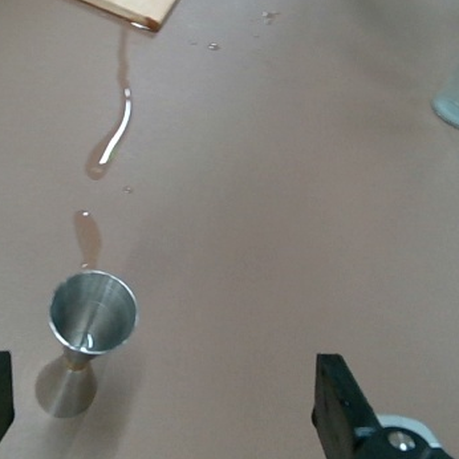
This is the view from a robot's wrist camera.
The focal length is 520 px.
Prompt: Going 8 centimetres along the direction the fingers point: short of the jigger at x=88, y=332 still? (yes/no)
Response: yes

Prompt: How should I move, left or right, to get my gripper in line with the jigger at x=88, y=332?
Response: left

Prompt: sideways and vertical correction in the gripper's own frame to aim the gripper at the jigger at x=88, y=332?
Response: left by 5.6 centimetres, down by 4.8 centimetres

